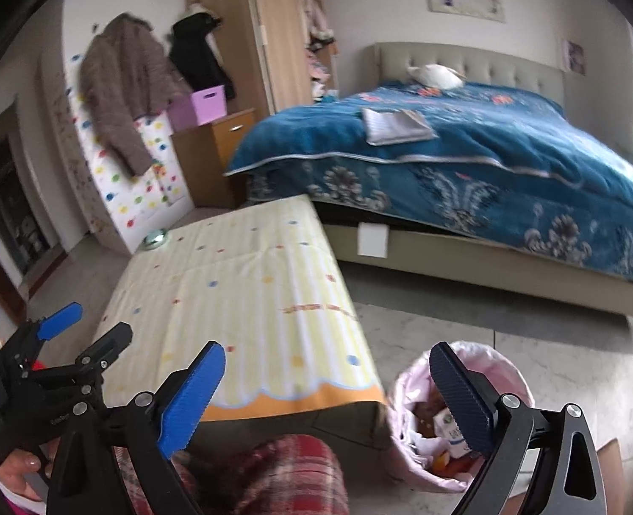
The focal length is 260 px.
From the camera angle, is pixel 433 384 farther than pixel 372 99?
No

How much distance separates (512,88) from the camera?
4.419ft

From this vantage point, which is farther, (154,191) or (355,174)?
(154,191)

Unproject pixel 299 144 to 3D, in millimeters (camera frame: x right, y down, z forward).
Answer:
(-42, -267, 577)

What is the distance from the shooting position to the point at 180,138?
55.48 inches

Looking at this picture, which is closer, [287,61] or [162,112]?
[162,112]

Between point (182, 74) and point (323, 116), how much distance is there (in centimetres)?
140.1

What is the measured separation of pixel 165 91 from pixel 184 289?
4.921ft

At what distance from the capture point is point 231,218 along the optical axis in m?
0.581

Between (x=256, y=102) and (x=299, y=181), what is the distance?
45.64 inches

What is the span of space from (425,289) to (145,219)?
1620mm

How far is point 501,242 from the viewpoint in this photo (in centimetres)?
52.5

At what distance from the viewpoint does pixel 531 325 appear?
2.103 ft

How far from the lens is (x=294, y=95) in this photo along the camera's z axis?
1.650 m

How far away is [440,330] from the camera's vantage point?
71.9 centimetres

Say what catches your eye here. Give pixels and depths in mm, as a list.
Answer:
- bin (412, 402): 420 mm

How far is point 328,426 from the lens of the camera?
0.553m

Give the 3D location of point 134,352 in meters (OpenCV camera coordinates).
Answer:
(-0.277, 0.137, 0.304)
